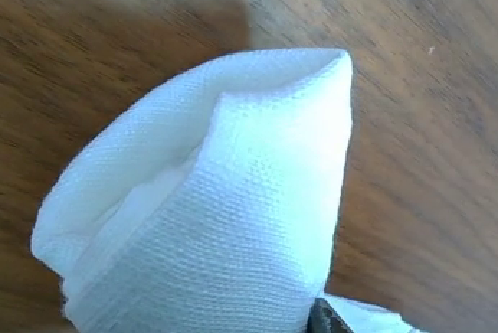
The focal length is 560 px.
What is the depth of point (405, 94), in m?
0.144
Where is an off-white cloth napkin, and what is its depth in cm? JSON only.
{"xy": [186, 229], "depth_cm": 9.7}
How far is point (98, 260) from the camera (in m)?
0.100
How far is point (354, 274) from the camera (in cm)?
17.4
